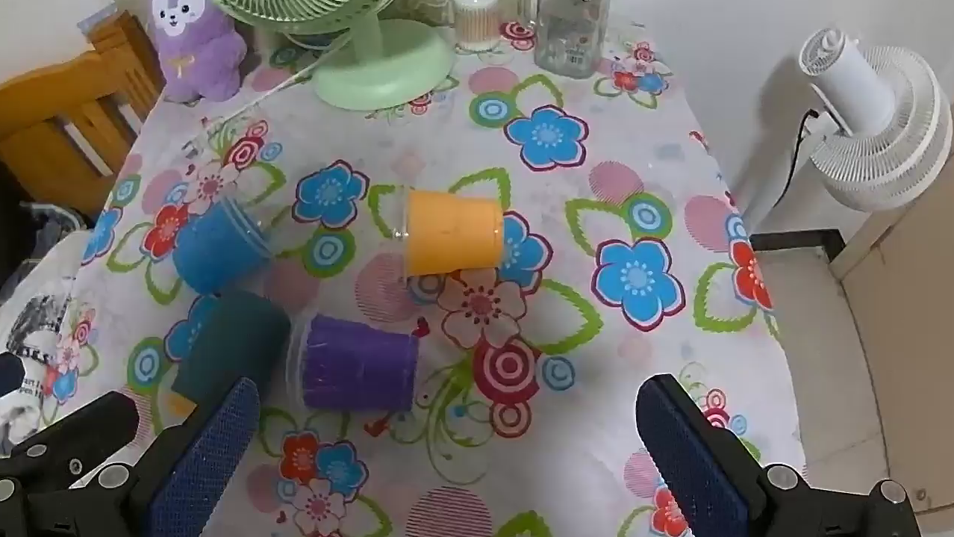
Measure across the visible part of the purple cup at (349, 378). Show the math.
Actual size ≈ 5.9 cm
Endpoints: (346, 411), (356, 322)
Apparent size = √((356 - 346)² + (411 - 322)²) = 90 px
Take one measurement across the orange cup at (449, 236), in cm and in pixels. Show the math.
Actual size ≈ 5.9 cm
Endpoints: (449, 193), (449, 273)
Apparent size = 273 - 193 = 80 px
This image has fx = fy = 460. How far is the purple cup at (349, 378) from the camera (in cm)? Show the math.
Distance = focal length · actual size / apparent size = 460 · 5.9 / 90 = 30.2 cm
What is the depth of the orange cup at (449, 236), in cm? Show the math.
Distance = focal length · actual size / apparent size = 460 · 5.9 / 80 = 33.9 cm
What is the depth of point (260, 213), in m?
0.42
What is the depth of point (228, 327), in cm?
30.4
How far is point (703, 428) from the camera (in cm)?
8.1
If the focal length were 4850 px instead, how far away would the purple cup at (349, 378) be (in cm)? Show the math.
Distance = focal length · actual size / apparent size = 4850 · 5.9 / 90 = 317.9 cm
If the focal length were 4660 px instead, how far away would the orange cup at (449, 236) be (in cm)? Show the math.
Distance = focal length · actual size / apparent size = 4660 · 5.9 / 80 = 343.7 cm
